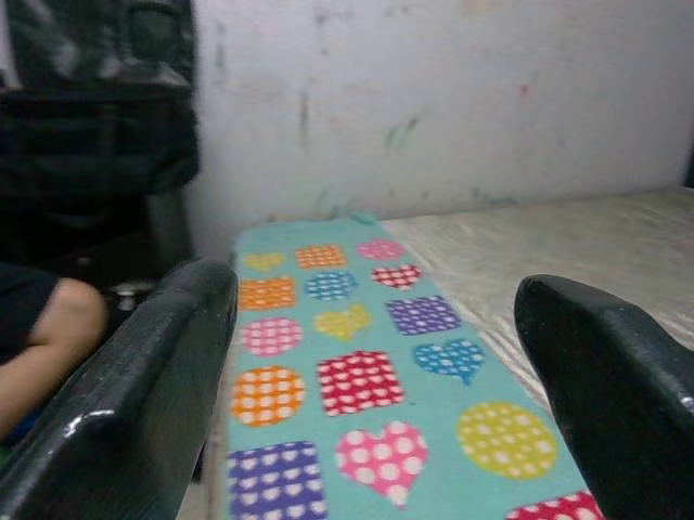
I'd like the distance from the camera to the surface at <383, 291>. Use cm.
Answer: Approximately 98.4 cm.
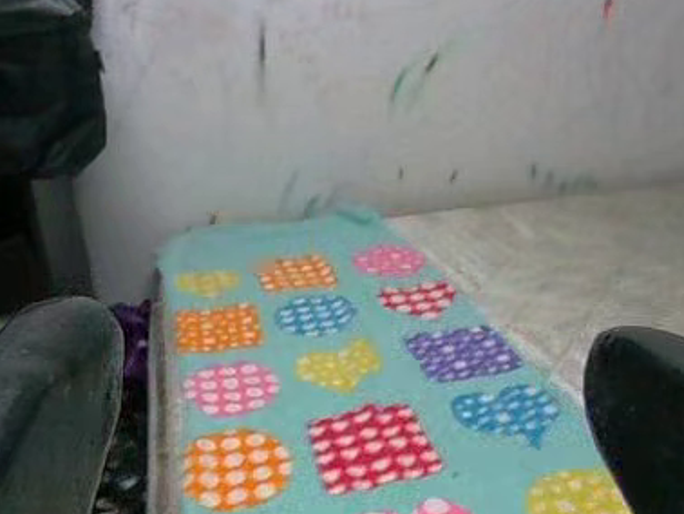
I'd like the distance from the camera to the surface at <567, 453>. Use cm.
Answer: Approximately 76.0 cm.
